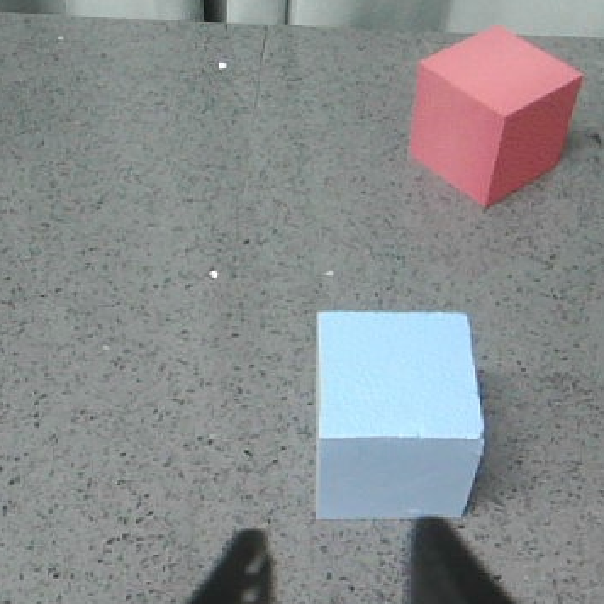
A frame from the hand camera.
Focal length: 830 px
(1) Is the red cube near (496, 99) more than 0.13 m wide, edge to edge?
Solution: No
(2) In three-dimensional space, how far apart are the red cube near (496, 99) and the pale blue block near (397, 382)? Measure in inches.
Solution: 7.4 in
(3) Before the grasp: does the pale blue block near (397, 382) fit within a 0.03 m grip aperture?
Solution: No
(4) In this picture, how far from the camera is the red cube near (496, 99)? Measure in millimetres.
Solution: 418 mm
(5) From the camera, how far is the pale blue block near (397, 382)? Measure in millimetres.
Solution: 305 mm
